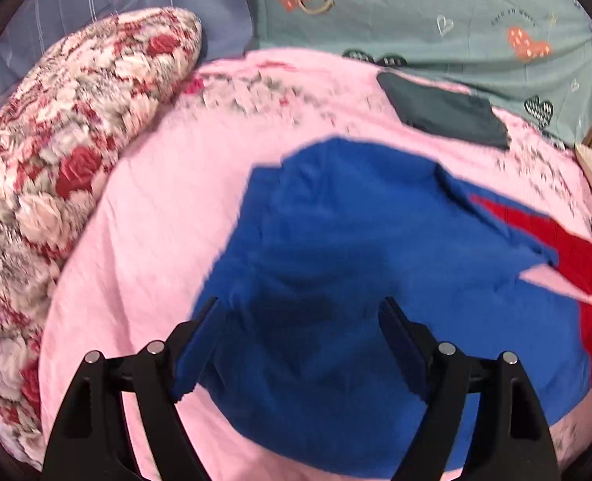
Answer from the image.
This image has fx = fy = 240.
- is the surface at (301, 253) behind the surface at (115, 166) depth-wise
- no
- Give me the range from the camera to the surface at (198, 95).
- The surface at (198, 95) sits about 34.7 cm away.
- How far into the scene is the surface at (217, 406), counting from the camera?
- Its depth is about 12.4 cm.
- The surface at (273, 99) — depth?
- 33.5 cm, roughly.
